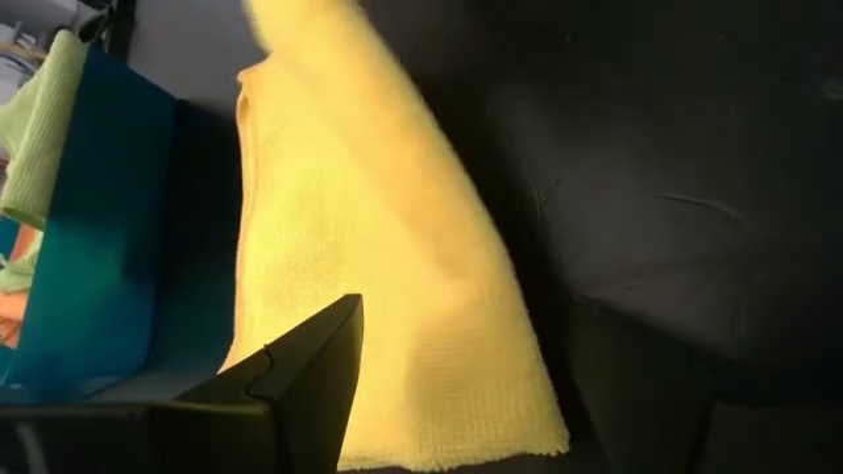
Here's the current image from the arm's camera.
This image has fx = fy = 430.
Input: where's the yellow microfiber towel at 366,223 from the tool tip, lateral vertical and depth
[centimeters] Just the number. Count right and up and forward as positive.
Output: [-3.3, 0.5, 6.3]
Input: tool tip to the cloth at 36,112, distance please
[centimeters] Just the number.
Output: 32.3
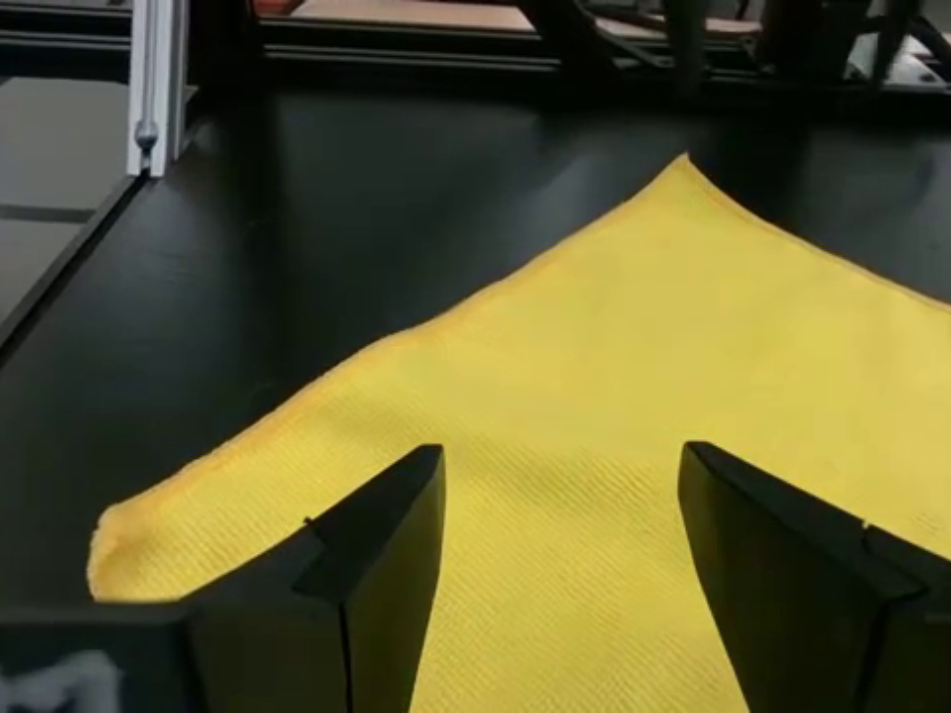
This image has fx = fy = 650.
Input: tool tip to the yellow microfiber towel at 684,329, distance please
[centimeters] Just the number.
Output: 15.2
